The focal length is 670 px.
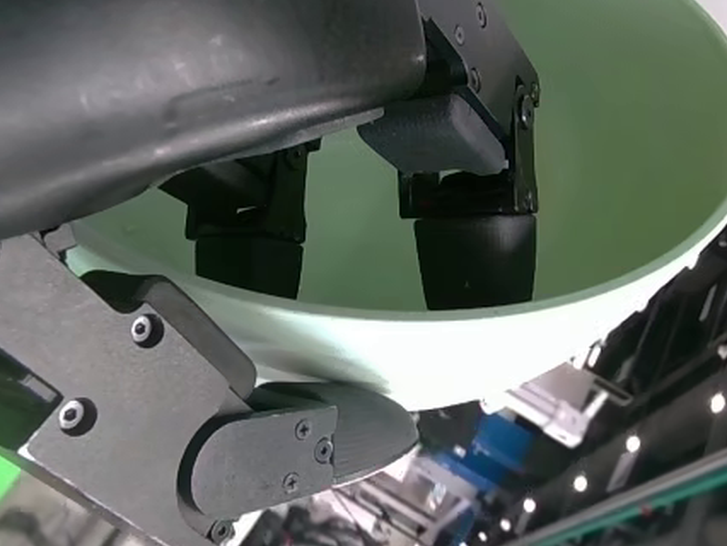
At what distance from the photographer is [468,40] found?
0.110 metres

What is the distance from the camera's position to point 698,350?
574.5 cm

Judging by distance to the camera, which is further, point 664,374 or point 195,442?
point 664,374

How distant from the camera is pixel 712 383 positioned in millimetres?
5295

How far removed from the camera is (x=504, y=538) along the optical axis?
6918 millimetres

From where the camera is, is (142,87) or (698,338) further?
(698,338)

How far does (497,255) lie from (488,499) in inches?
293.17

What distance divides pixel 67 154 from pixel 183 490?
0.048 m

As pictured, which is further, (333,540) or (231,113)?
(333,540)

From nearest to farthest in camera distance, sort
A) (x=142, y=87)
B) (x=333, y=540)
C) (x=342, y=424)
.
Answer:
(x=142, y=87) → (x=342, y=424) → (x=333, y=540)

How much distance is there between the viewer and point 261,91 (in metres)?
0.071

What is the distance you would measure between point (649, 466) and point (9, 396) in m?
6.487

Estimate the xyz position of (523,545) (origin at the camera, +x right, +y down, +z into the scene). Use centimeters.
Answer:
(162.4, 277.7, 664.6)

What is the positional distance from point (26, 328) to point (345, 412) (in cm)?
5.5

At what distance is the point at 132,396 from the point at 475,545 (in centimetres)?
750.5

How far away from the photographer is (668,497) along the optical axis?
4982mm

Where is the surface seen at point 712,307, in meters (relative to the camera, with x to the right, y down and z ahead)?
(3.216, 0.325, 5.815)

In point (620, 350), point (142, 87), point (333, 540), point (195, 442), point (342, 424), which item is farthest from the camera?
point (620, 350)

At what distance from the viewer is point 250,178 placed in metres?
0.136

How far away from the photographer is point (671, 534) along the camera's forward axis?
5093mm

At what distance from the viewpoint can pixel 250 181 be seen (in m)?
0.136

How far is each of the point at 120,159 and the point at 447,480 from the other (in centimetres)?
748.5

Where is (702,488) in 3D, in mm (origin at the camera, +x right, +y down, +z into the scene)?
(2481, 1590, 4625)
